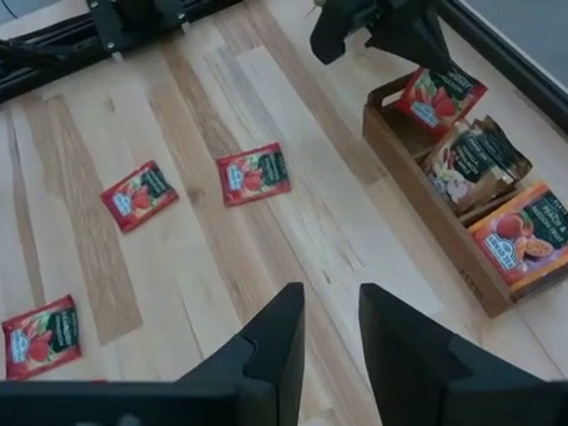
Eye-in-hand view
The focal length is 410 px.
Which direction and how far sideways to align the fingertips with the red square strawberry tea sachet seen at 140,195? Reply in plain English.
Answer: Roughly 18.7 centimeters left for the red square strawberry tea sachet seen at 140,195.
Which direction and how far sideways to align the fingertips with the orange packet seen at 529,236? Tell me briefly.
Answer: Roughly 18.3 centimeters right for the orange packet seen at 529,236.
How much farther forward along the gripper's pointing direction is the red square strawberry tea sachet seen at 140,195 than the fingertips? Tell me briefly.
Answer: Around 35.0 centimeters to go.
